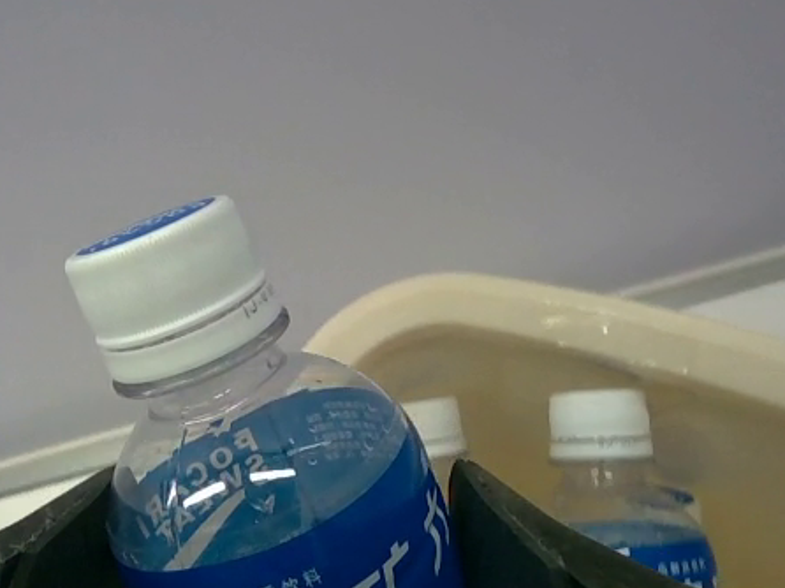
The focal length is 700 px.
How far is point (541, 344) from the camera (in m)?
0.221
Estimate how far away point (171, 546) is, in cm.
10.9
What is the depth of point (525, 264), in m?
0.490
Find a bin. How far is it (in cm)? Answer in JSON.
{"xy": [762, 421], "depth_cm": 18.4}
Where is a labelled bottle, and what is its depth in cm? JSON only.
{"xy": [277, 521], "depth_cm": 10.6}
